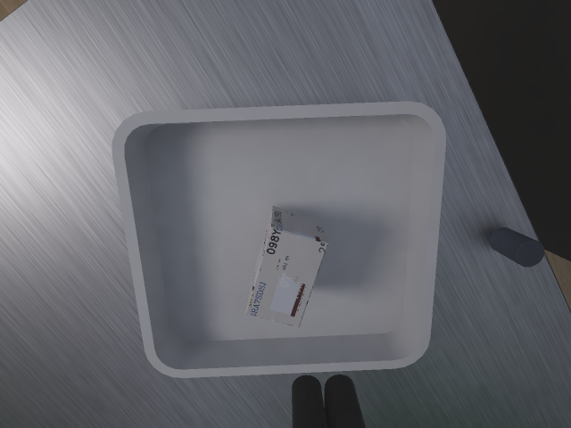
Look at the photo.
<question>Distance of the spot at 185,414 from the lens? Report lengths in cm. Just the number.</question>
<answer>31.3</answer>
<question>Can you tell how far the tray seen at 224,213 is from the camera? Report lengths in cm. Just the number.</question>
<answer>26.2</answer>
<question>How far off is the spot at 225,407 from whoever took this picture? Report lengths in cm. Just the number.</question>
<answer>31.2</answer>
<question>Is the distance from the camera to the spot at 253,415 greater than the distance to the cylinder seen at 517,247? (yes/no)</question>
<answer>Yes.</answer>
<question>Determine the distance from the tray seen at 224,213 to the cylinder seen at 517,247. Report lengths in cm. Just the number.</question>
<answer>21.7</answer>
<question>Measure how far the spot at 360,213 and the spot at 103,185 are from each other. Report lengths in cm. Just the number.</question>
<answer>20.0</answer>
